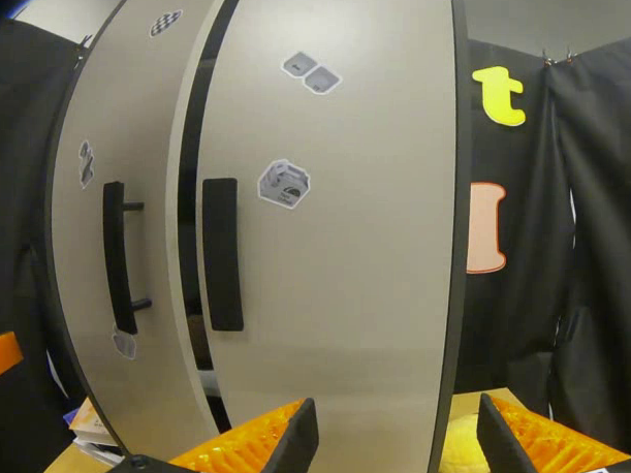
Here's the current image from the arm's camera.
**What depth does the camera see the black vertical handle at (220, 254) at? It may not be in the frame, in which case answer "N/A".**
10.2 inches

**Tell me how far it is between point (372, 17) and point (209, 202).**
9.9 inches

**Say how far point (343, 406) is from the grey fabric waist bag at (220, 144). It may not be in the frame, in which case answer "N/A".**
N/A

